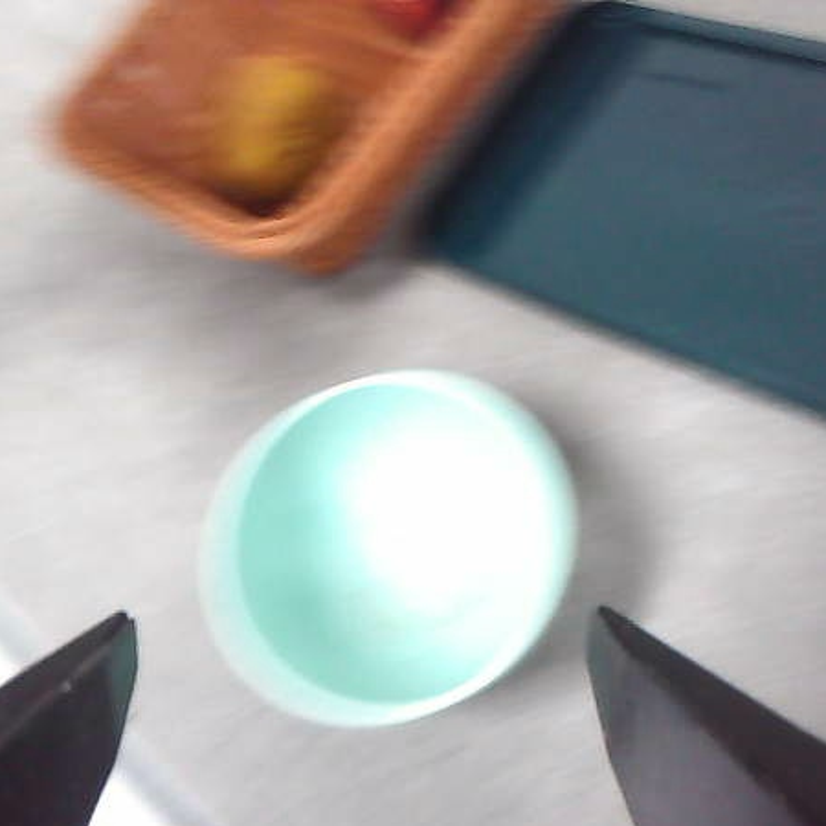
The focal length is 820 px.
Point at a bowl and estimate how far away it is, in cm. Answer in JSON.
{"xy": [390, 536], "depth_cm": 32.9}
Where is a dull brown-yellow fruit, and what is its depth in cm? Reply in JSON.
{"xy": [279, 109], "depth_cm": 38.7}
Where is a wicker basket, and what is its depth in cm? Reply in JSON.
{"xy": [133, 123], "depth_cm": 44.8}
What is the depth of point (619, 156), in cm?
36.8
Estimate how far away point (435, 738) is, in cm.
29.1
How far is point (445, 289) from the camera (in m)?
0.372
